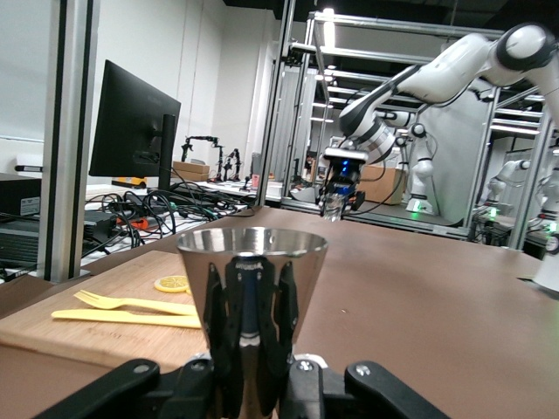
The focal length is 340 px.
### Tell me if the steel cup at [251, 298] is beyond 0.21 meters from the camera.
nope

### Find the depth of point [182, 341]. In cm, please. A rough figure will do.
35 centimeters

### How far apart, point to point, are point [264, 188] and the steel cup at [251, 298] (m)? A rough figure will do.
1.54 meters

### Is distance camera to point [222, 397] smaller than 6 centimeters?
nope

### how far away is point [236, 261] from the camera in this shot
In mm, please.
94 millimeters

